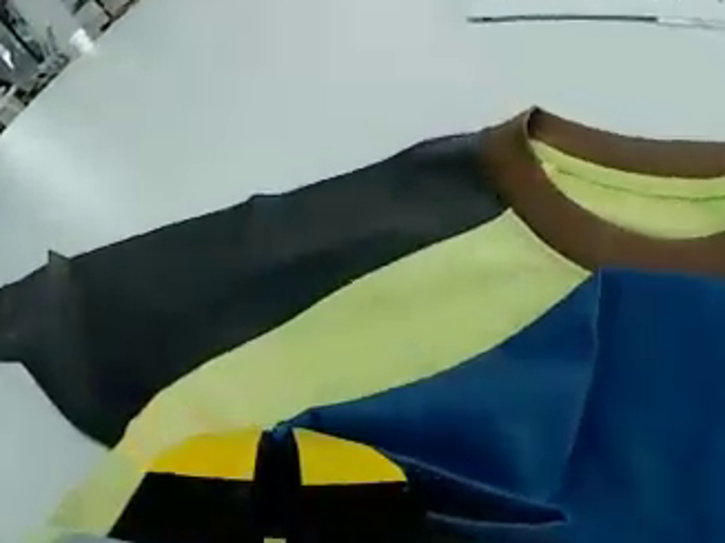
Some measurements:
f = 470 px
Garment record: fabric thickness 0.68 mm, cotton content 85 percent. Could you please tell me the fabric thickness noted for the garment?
The garment's fabric thickness is noted as 0.68 mm.

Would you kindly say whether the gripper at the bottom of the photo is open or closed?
The gripper appears to be closed.

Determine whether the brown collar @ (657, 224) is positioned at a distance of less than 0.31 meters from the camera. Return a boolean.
True

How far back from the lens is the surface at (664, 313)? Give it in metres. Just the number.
0.119

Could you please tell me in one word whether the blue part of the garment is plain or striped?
Plain

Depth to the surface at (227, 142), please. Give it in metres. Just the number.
0.306

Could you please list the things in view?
A multicoloured shirt, a black-and-yellow gripper, a white table, a thin dark rod and some background clutter

